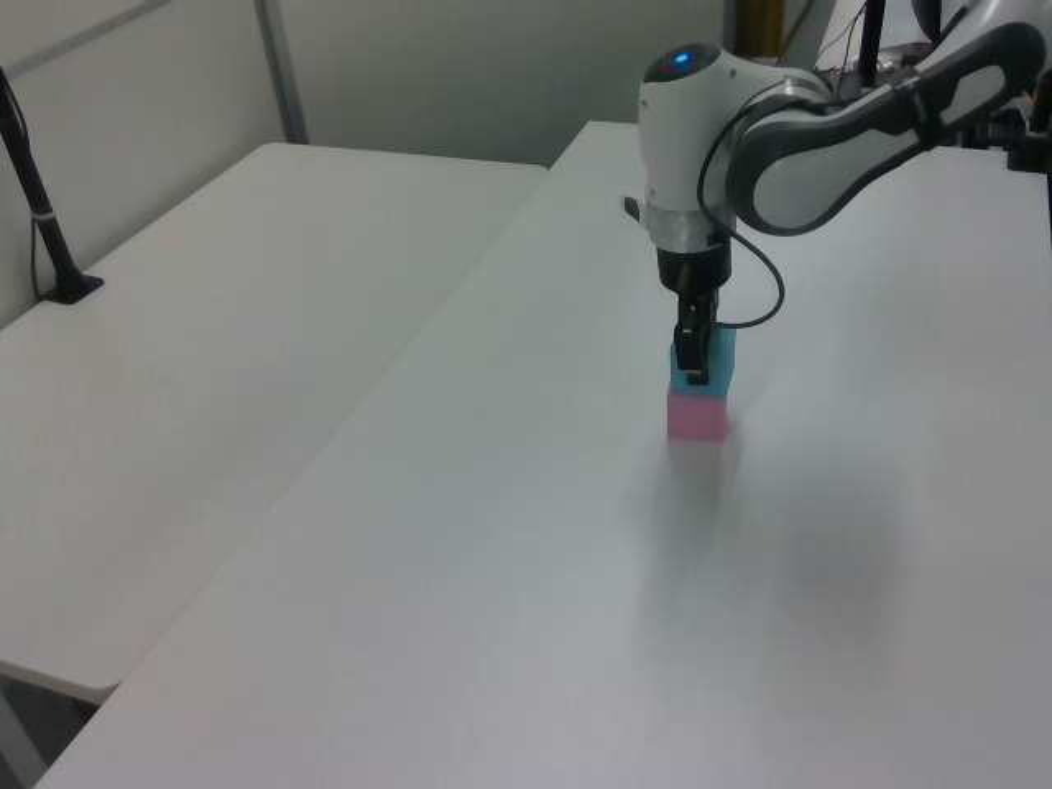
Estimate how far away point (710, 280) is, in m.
1.003
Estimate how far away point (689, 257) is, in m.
1.009
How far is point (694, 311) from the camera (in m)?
1.024
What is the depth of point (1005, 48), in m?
0.764
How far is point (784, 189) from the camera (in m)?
0.822
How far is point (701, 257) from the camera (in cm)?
98.6
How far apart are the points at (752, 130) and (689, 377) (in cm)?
31.6
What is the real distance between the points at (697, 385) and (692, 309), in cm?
9.9
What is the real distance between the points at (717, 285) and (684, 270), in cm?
3.9
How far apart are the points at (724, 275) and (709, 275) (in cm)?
2.0
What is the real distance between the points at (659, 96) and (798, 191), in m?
0.156
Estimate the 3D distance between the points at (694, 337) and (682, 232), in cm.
11.1
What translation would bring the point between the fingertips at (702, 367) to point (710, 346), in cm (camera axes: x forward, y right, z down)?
1.2, 1.1, -2.4
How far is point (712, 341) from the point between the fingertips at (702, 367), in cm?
3.3
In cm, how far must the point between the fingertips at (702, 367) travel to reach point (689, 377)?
3.7
